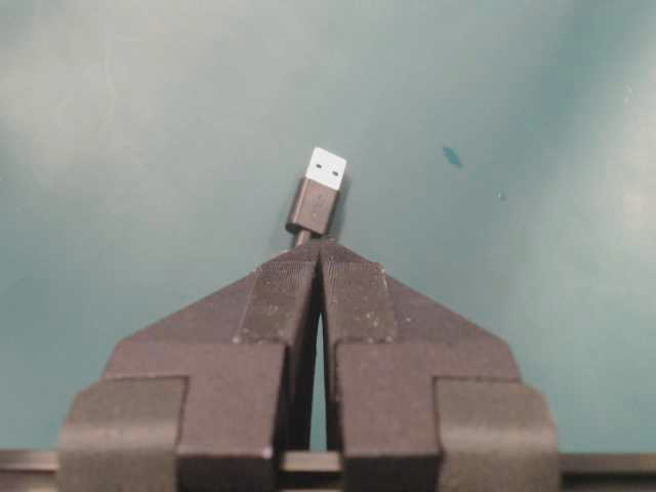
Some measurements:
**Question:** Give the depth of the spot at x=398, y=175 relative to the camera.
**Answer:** 21.6 cm

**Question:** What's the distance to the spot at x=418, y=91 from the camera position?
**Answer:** 22.5 cm

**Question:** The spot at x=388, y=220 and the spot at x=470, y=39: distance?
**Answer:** 7.3 cm

